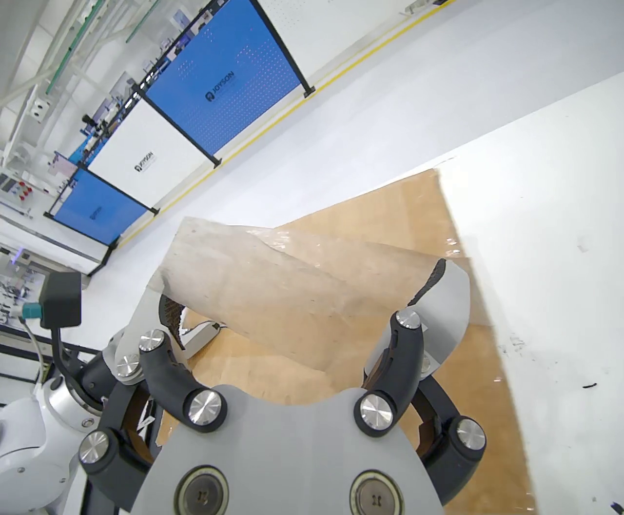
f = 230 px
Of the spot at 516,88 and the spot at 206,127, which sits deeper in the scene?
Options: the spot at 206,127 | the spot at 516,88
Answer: the spot at 206,127
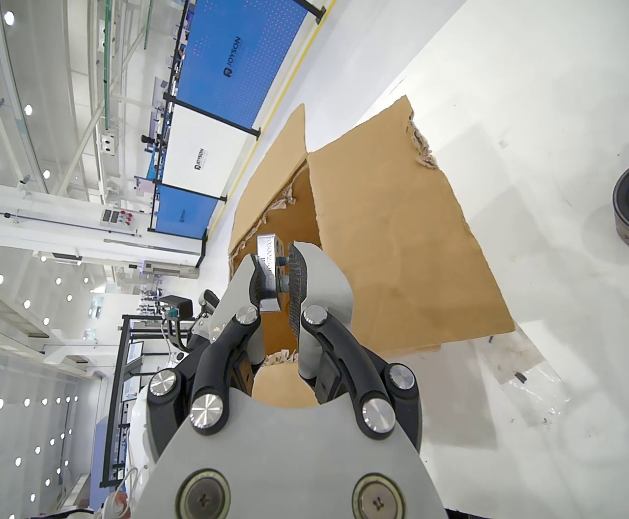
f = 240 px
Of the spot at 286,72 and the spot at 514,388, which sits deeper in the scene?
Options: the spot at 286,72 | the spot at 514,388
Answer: the spot at 286,72
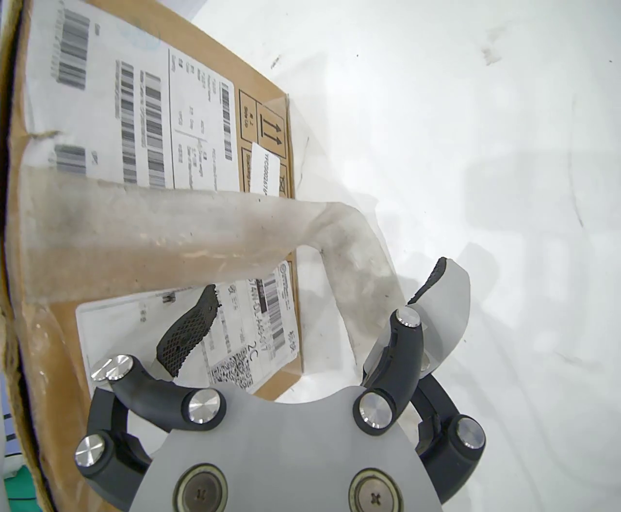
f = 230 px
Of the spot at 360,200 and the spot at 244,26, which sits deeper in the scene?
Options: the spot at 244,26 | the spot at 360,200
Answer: the spot at 244,26
